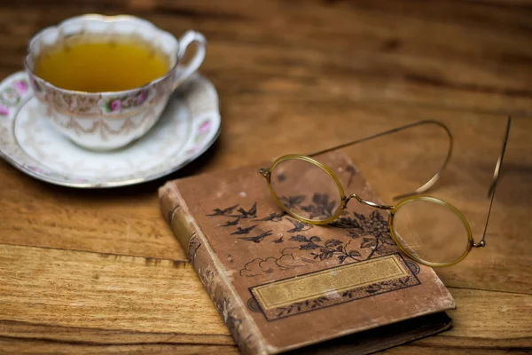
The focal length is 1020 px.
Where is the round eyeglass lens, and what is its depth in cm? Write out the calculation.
Location: (431, 230)
Edge pixels: (395, 212), (466, 248)
Size in the image = √((466 − 395)² + (248 − 212)²) = 80 px
Real size ≈ 4.2 cm
Distance from the camera = focal length × real size ÷ size in the image = 1020 × 4.2 ÷ 80 = 53.5 cm
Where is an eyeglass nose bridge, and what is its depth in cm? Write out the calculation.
Location: (366, 202)
Edge pixels: (346, 198), (393, 209)
Size in the image = √((393 − 346)² + (209 − 198)²) = 48 px
Real size ≈ 2.5 cm
Distance from the camera = focal length × real size ÷ size in the image = 1020 × 2.5 ÷ 48 = 53.1 cm
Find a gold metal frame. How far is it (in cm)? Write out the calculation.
Location: (402, 201)
Edge pixels: (259, 170), (493, 199)
Size in the image = √((493 − 259)² + (199 − 170)²) = 236 px
Real size ≈ 12.6 cm
Distance from the camera = focal length × real size ÷ size in the image = 1020 × 12.6 ÷ 236 = 54.5 cm
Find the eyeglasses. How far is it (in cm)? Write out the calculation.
Location: (406, 216)
Edge pixels: (259, 170), (486, 227)
Size in the image = √((486 − 259)² + (227 − 170)²) = 234 px
Real size ≈ 12.3 cm
Distance from the camera = focal length × real size ÷ size in the image = 1020 × 12.3 ÷ 234 = 53.6 cm
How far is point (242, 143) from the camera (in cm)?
61.5
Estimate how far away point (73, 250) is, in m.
0.528
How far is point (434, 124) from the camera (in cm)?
64.1
